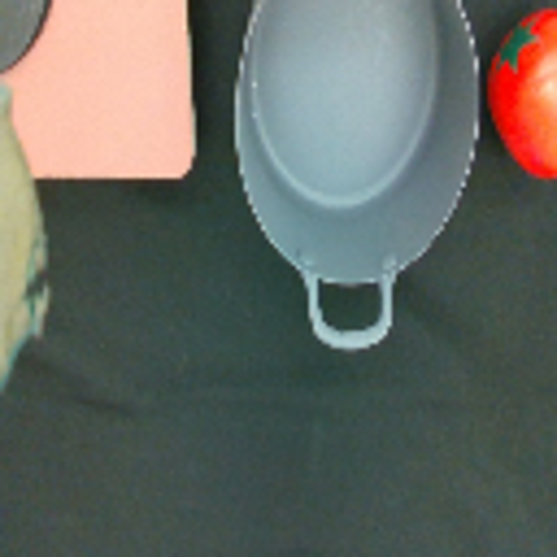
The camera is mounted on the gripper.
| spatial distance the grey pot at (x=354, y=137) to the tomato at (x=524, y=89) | 9.4 centimeters |
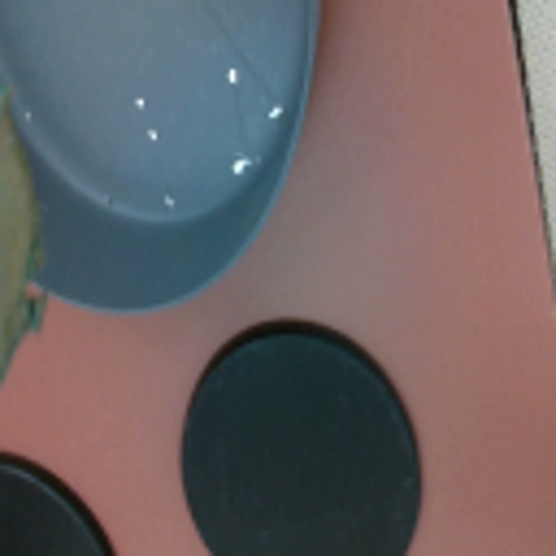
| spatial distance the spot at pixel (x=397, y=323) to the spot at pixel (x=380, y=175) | 4.7 centimeters |
